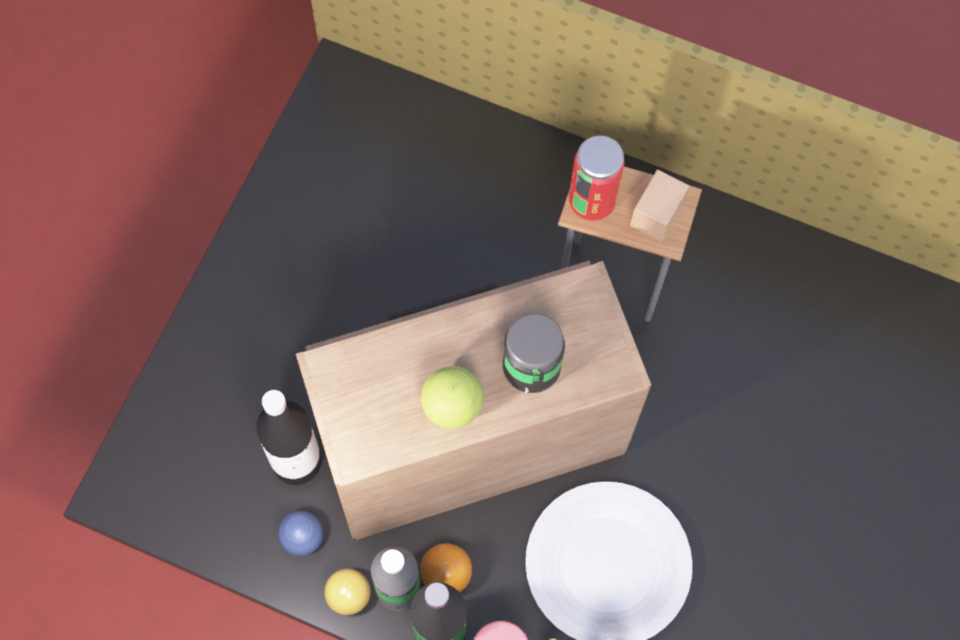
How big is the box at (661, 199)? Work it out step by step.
Actual span ~ 8.7 cm
Opposite edges: (644, 232), (674, 178)
Span in pixels = sqrt((674 - 644)**2 + (232 - 178)**2) = 62 px
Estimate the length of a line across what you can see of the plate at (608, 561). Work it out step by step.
Actual span ~ 24.6 cm
Opposite edges: (526, 561), (691, 561)
Span in pixels = 691 - 526 = 165 px
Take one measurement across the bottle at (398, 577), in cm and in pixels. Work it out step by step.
Actual span ~ 6.2 cm
Opposite edges: (374, 584), (418, 573)
Span in pixels = sqrt((418 - 374)**2 + (584 - 573)**2) = 45 px
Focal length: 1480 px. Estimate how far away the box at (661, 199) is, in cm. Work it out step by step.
Distance from the camera = focal length * actual span / span in pixels = 1480 * 8.7 / 62 = 207.7 cm
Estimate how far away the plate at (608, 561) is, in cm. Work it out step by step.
Distance from the camera = focal length * actual span / span in pixels = 1480 * 24.6 / 165 = 220.7 cm
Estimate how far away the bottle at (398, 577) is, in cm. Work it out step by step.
Distance from the camera = focal length * actual span / span in pixels = 1480 * 6.2 / 45 = 203.9 cm
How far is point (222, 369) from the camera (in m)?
2.326
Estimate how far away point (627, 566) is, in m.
2.217
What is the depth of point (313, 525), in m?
2.179
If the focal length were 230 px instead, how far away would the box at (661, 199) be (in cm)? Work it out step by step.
Distance from the camera = focal length * actual span / span in pixels = 230 * 8.7 / 62 = 32.3 cm
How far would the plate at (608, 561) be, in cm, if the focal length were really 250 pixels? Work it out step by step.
Distance from the camera = focal length * actual span / span in pixels = 250 * 24.6 / 165 = 37.3 cm
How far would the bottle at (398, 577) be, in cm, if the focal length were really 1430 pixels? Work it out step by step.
Distance from the camera = focal length * actual span / span in pixels = 1430 * 6.2 / 45 = 197.0 cm
